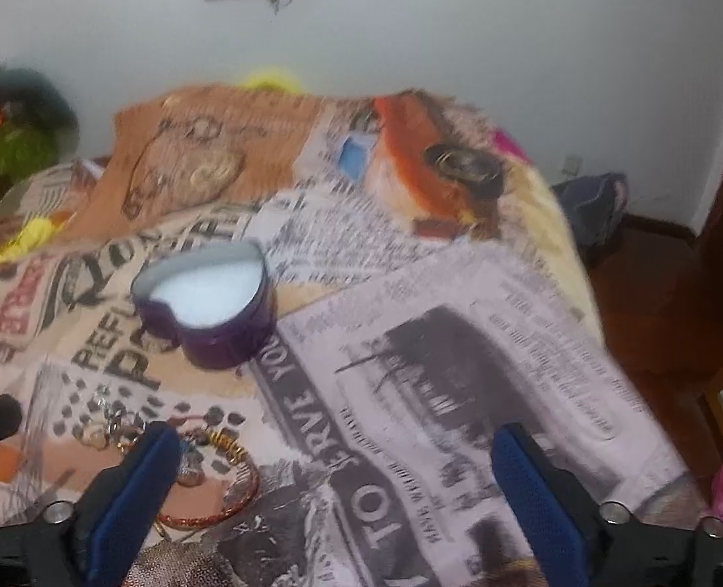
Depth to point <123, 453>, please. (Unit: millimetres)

171

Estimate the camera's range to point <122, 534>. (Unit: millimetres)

65

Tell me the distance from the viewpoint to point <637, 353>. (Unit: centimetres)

109.6

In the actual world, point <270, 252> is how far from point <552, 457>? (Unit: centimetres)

26.0

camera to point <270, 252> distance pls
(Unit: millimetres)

332

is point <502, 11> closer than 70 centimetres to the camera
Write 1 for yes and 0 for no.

0

